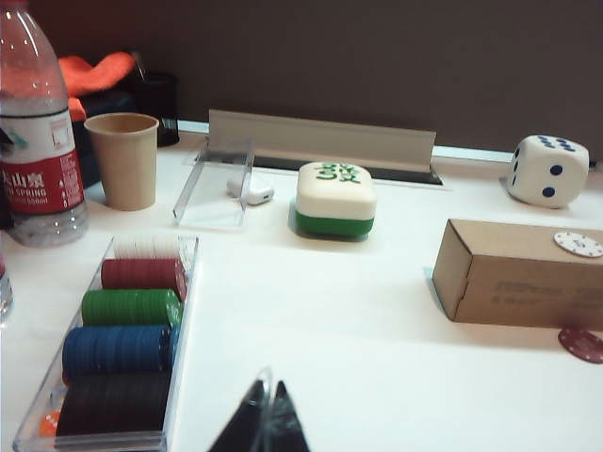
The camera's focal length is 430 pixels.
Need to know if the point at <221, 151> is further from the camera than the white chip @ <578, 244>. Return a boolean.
true
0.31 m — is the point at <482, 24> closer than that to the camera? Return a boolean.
false
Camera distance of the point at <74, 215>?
41.1 cm, roughly.
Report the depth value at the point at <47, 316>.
The point at <47, 316> sits about 32.8 cm away.
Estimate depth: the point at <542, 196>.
The depth is 59.0 cm.
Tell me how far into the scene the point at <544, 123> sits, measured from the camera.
71.8 cm or so.
